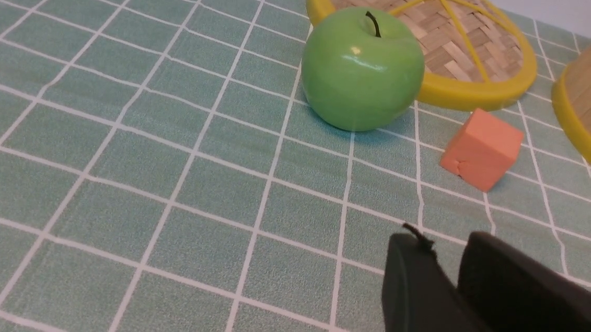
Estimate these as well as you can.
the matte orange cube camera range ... 30.6 cm
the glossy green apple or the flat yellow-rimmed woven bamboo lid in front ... The glossy green apple
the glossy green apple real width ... 7.8 cm
